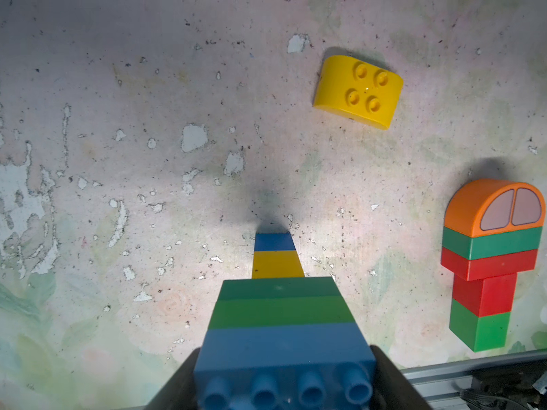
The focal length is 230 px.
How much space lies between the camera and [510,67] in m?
0.18

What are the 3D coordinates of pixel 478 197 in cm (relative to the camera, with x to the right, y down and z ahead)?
(16.7, -0.5, 17.8)

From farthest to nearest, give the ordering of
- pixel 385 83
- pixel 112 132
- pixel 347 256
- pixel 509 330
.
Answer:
pixel 509 330 > pixel 347 256 > pixel 112 132 > pixel 385 83

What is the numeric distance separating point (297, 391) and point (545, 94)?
0.29 metres

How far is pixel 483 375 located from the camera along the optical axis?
0.24m

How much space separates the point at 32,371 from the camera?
227 mm

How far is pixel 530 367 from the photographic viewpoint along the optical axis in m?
0.24

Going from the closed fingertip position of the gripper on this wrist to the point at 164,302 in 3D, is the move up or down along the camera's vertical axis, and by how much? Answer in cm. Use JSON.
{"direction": "down", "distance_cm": 2.9}

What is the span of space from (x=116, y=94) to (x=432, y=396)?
42.8cm

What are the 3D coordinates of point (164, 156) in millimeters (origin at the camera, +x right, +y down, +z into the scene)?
(-85, -35, 188)

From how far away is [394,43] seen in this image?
17.6 centimetres

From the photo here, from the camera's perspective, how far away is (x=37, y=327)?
217 millimetres

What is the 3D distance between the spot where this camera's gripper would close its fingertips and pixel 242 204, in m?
0.12

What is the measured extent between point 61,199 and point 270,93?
0.18m

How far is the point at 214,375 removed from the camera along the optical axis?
75 mm

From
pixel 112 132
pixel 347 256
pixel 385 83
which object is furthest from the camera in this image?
pixel 347 256

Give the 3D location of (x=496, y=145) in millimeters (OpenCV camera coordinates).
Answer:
(196, -49, 193)

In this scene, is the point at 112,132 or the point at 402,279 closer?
the point at 112,132

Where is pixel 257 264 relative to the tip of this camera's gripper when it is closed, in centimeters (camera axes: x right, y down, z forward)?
(-1.6, -1.8, 6.3)

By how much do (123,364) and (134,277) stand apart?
0.09 metres

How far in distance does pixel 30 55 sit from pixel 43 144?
54mm

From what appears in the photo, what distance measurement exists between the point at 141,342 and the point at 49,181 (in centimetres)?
15.2

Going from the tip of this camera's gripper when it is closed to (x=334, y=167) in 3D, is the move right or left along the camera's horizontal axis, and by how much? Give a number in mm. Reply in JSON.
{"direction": "right", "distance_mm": 46}

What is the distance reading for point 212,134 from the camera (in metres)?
0.19

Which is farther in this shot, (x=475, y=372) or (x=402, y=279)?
(x=475, y=372)

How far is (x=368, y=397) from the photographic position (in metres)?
0.07

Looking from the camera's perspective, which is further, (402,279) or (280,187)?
(402,279)
